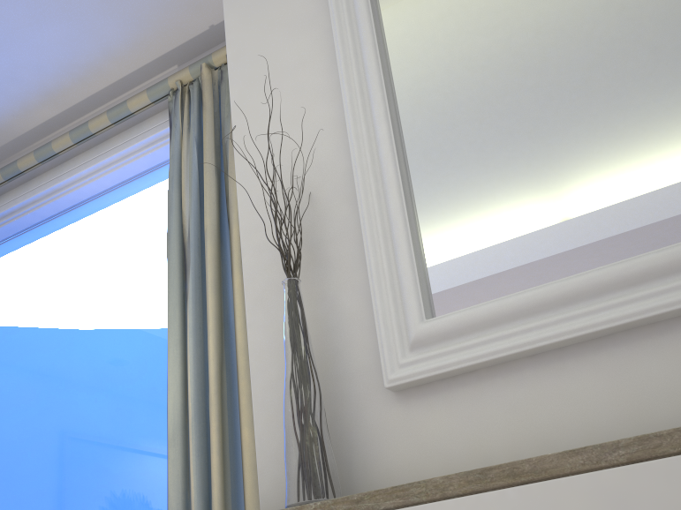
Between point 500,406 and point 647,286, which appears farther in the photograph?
point 500,406

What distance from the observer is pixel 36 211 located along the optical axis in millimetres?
2424

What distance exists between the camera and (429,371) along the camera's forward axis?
3.52ft

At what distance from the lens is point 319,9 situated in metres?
1.47

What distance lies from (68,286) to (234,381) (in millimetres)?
845

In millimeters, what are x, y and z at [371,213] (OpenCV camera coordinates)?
(48, -65, 1218)

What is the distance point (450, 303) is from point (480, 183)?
0.61ft

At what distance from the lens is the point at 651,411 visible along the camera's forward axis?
94cm

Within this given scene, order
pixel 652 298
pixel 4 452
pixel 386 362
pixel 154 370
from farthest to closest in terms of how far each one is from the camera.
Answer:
pixel 4 452
pixel 154 370
pixel 386 362
pixel 652 298

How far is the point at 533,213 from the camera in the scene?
3.61ft

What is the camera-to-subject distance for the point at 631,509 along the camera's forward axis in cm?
82

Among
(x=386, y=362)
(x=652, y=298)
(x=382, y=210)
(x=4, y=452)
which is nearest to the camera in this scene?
(x=652, y=298)

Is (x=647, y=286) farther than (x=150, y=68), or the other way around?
(x=150, y=68)

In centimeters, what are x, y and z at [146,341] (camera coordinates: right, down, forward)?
(-52, 23, 206)

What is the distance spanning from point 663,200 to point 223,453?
3.30 ft

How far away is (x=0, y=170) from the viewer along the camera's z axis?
239 cm

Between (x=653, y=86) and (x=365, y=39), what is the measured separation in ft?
1.56

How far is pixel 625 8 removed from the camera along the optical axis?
3.73ft

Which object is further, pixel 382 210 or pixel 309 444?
pixel 382 210

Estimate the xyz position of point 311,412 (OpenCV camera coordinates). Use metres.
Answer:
(-0.04, 0.22, 1.09)

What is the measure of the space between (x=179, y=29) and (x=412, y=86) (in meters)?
1.06

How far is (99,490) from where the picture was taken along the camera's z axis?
1966 millimetres

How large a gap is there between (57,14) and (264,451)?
4.52 ft
